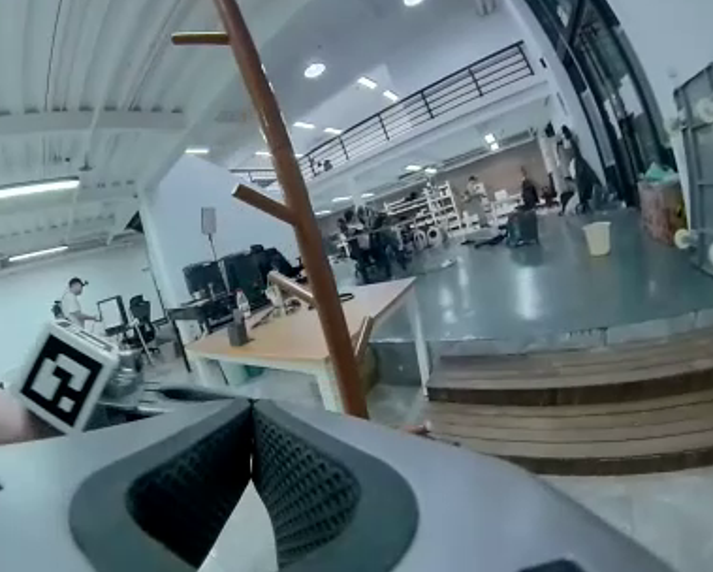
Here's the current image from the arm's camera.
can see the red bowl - No
